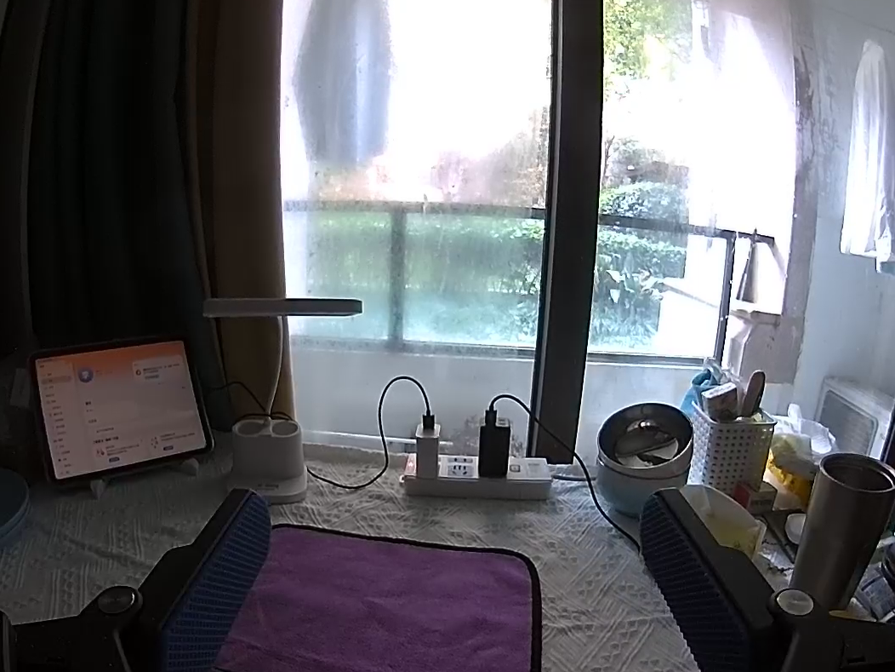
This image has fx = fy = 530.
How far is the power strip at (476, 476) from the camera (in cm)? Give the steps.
True size ≈ 19.3 cm
Endpoints: (402, 475), (551, 479)
Size in pixels = √((551 − 402)² + (479 − 475)²) = 149 px
Distance = focal length × true size / size in pixels = 530 × 19.3 / 149 = 68.7 cm
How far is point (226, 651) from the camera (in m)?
0.352
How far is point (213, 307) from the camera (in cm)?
44.4
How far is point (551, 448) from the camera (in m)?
0.843
